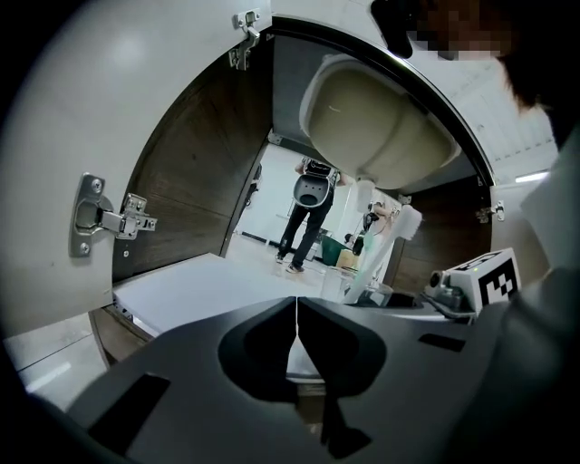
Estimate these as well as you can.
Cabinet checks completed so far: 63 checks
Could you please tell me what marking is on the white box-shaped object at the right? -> It has a black and white square pattern, like a fiducial marker.
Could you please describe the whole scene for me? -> The view looks into an open cabinet with dark wood-look side panels and the rounded underside of a pale basin above. Some items, including a white brush-like object, stand near the opening, and a person in dark trousers is visible in the bright room beyond. The dark jaws of a gripper are in the foreground.
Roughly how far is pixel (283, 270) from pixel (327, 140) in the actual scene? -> 124.6 cm
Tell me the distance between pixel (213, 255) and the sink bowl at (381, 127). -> 52.7 cm
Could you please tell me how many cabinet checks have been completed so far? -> 63 checks
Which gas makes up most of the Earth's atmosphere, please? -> Nitrogen
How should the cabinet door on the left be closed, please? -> Swing it gently on its hinges, after checking that nothing is in its way.
